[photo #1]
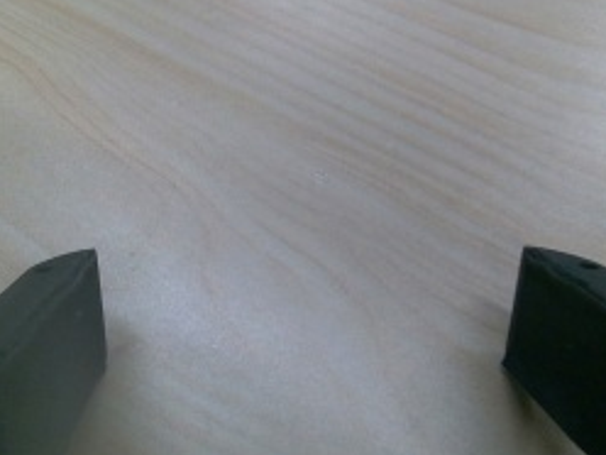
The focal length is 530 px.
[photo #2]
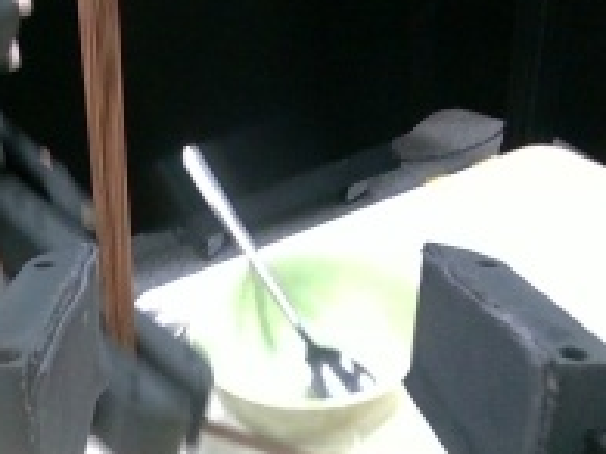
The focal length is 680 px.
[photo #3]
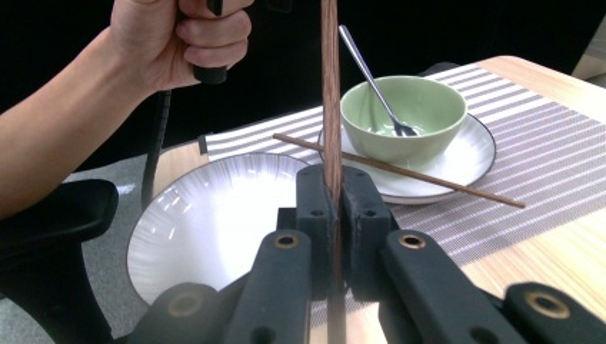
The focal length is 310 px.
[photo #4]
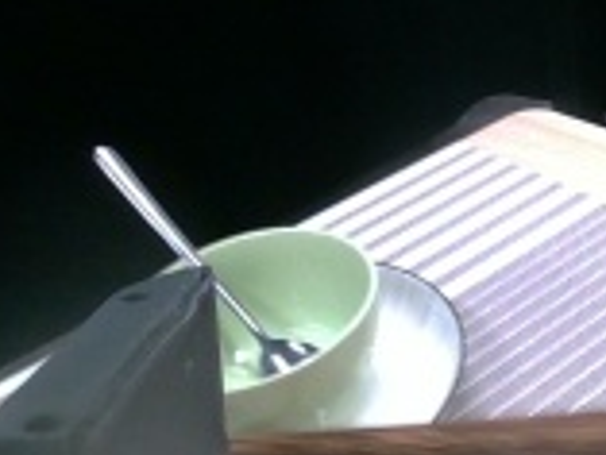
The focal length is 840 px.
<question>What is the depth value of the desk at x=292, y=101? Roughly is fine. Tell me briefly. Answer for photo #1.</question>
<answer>14 cm from the camera.</answer>
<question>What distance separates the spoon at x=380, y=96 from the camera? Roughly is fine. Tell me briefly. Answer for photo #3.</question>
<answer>About 35 cm.</answer>
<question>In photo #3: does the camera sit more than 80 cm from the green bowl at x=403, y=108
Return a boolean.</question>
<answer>False</answer>
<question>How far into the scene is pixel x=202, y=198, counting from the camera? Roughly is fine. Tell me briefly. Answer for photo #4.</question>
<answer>Maybe 153 cm.</answer>
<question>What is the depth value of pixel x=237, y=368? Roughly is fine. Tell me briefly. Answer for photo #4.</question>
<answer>Looks like 45 cm.</answer>
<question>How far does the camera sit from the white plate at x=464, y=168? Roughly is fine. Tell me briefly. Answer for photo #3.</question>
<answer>32 cm.</answer>
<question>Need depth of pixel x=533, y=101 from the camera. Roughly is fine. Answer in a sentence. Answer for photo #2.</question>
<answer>It's 161 cm away.</answer>
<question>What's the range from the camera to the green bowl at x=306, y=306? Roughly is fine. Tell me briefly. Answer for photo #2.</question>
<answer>Estimated at 39 cm.</answer>
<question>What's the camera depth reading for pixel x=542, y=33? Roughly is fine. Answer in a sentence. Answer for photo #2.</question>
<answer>It's roughly 152 cm from the lens.</answer>
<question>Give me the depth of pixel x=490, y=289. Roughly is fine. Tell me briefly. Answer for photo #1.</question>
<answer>Approximately 11 cm.</answer>
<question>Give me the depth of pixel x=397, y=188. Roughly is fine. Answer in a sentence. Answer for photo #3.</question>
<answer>I'd say 31 cm.</answer>
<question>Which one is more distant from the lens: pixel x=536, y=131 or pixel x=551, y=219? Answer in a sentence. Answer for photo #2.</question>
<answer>The farther one is pixel x=536, y=131.</answer>
